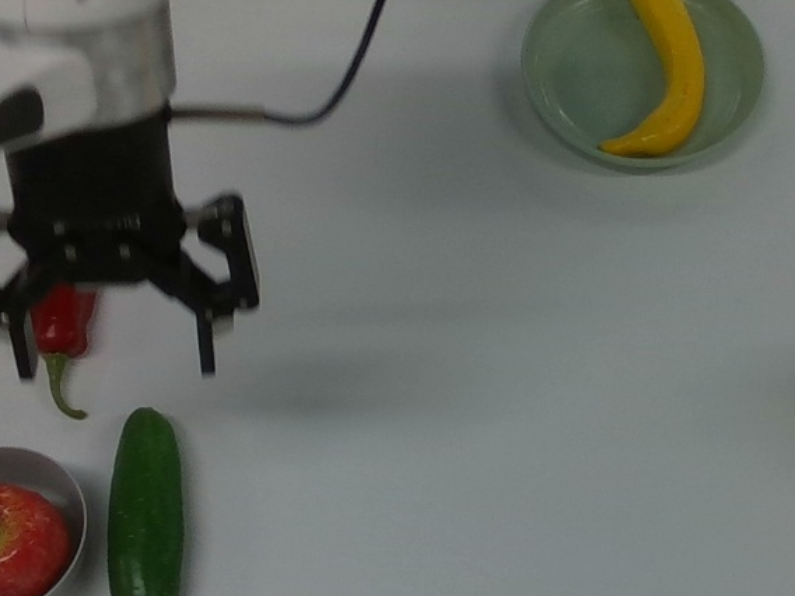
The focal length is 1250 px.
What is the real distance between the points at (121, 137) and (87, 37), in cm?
5.9
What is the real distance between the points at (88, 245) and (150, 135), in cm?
7.6
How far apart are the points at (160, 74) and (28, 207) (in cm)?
9.2
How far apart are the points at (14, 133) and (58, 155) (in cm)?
4.0
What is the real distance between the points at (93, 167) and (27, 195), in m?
0.040
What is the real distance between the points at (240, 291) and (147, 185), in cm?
8.2
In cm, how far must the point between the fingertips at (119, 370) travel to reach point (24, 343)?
5.3
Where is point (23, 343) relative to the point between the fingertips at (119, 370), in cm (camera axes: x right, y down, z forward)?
-4.0, -1.4, -3.3
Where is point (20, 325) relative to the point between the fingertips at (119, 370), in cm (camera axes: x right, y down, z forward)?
-4.1, -2.3, -3.6
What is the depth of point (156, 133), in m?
0.582
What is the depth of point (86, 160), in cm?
56.2
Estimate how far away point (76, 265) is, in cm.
61.7
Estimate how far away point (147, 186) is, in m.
0.589
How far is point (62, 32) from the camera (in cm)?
51.6
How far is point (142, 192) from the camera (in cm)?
58.8
